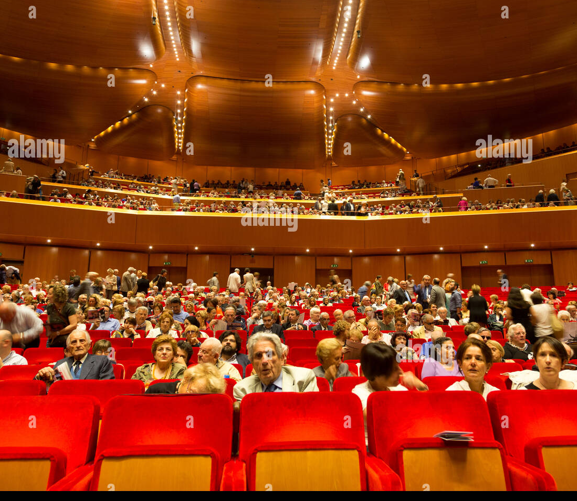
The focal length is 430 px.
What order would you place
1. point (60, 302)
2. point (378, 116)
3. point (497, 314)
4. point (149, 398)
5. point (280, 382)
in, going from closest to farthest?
point (149, 398) < point (280, 382) < point (60, 302) < point (497, 314) < point (378, 116)

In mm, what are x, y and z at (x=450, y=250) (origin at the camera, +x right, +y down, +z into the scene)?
(5646, -14, 15452)

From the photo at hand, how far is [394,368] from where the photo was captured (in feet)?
8.07

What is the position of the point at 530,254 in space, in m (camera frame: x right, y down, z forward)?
(8.09, 0.14, 14.95)

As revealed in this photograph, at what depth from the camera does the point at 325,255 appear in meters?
16.3

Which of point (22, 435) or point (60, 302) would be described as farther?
point (60, 302)

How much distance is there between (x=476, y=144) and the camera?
65.8ft

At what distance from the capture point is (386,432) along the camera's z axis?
2.04 m

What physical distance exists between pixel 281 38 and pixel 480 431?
15466 millimetres

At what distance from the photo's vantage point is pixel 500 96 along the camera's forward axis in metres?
17.5

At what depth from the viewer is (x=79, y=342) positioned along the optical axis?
3151mm

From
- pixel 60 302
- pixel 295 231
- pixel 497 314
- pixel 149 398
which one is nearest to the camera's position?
pixel 149 398

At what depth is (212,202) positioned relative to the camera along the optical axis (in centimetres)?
1711

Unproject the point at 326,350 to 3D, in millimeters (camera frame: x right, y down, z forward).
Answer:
(263, 692, 3054)

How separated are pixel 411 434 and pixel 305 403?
502 millimetres

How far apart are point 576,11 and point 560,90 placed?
375 cm

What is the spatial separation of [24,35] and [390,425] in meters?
17.2

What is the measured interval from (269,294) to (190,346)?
5.70m

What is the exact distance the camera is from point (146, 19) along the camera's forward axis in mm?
14199

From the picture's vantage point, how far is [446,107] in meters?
18.4

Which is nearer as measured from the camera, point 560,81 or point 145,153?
point 560,81

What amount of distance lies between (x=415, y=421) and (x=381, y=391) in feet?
0.65

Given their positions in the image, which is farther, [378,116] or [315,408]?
[378,116]
